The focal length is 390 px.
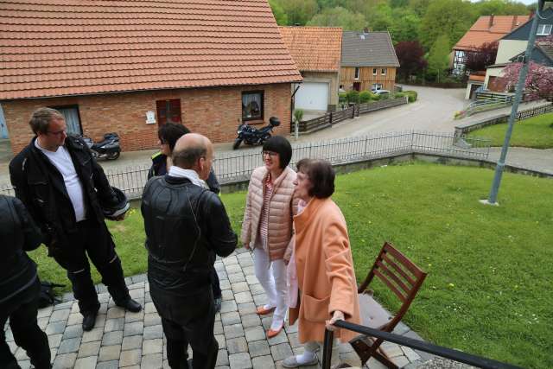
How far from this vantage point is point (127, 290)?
4582 millimetres

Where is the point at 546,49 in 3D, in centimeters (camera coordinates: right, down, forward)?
(1928, -962, 2788)

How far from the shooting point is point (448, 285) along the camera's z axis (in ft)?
16.8

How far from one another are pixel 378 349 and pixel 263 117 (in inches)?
605

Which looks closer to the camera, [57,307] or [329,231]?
[329,231]

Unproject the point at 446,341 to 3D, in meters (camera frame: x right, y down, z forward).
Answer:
(1.78, 1.65, 4.10)

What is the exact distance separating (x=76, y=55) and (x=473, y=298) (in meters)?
15.0

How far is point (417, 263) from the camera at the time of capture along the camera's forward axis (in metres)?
5.75

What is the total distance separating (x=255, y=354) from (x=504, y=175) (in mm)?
11359

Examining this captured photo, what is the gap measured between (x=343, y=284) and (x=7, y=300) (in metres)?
2.53

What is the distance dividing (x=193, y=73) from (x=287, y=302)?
44.4ft

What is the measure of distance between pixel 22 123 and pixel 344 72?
34.5 m

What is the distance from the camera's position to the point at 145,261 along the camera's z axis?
570 cm

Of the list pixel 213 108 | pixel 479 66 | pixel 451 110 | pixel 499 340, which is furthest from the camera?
pixel 479 66

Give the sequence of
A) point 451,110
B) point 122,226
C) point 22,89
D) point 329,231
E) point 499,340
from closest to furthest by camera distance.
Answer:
1. point 329,231
2. point 499,340
3. point 122,226
4. point 22,89
5. point 451,110

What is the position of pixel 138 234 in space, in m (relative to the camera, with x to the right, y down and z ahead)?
(-2.40, 0.87, 6.79)

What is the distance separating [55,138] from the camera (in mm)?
3518

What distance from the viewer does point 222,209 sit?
2779 mm

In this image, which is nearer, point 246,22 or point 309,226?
point 309,226

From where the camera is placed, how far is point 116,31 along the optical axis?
50.7ft

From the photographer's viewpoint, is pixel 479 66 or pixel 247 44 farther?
pixel 479 66

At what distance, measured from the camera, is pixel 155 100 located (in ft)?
50.6

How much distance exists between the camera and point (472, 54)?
48.1 meters
